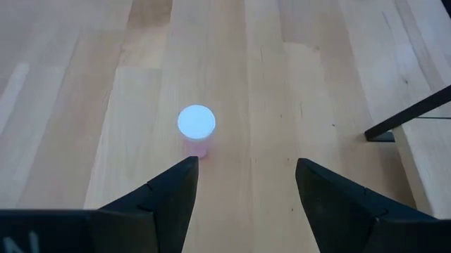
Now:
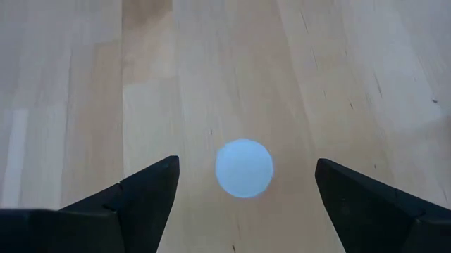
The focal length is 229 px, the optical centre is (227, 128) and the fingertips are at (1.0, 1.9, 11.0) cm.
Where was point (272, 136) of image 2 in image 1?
[222, 129]
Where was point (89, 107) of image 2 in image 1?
[85, 76]
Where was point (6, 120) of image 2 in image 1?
[6, 70]
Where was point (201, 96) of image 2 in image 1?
[177, 90]
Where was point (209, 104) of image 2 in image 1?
[182, 97]
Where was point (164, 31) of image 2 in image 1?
[161, 35]
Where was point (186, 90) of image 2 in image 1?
[166, 82]
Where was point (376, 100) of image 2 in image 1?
[298, 117]
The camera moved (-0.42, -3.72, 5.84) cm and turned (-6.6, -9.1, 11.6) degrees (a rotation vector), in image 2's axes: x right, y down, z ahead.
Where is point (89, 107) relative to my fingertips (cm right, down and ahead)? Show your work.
Same point in image 1: (85, 76)
Lens distortion: small
Corrected for the turn = (85, 76) rotated by (6.6, 9.1, -11.6) degrees = (119, 78)
Disparity in x = 119 − 89 = 30 px
Pixels from centre = 119 − 227 = -108 px
Depth = (focal length × move right − pixels from centre × move ahead) / disparity = (229 × (-0.42) − (-108) × 5.84) / 30 = (-96.18 − (-630.72)) / 30 = 534.54 / 30 = 17.8 cm
Right of the camera = (x − centre x) × depth / focal length = (89 − 227) × 17.8 / 229 = -10.7 cm
Down from the camera = (y − centre y) × depth / focal length = (107 − 128) × 17.8 / 229 = -1.6 cm
Offset = (right, down, depth) − fingertips = (-10.7, -1.6, 17.8) − (1.0, 1.9, 11.0) = (-11.7, -3.5, 6.8) cm
Is that point where the fingertips would close? no
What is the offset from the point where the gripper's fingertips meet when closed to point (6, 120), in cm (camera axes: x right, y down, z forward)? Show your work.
Same point in image 1: (6, 70)
Lens distortion: small
Corrected for the turn = (6, 70) rotated by (6.6, 9.1, -11.6) degrees = (55, 89)
Disparity in x = 55 − 6 = 49 px
Pixels from centre = 55 − 227 = -172 px
Depth = (focal length × move right − pixels from centre × move ahead) / disparity = (229 × (-0.42) − (-172) × 5.84) / 49 = (-96.18 − (-1004.48)) / 49 = 908.3 / 49 = 18.5 cm
Right of the camera ≈ -18.1 cm
Down from the camera ≈ -0.7 cm
Offset = (right, down, depth) − fingertips = (-18.1, -0.7, 18.5) − (1.0, 1.9, 11.0) = (-19.1, -2.6, 7.5) cm
Is that point where the fingertips would close? no
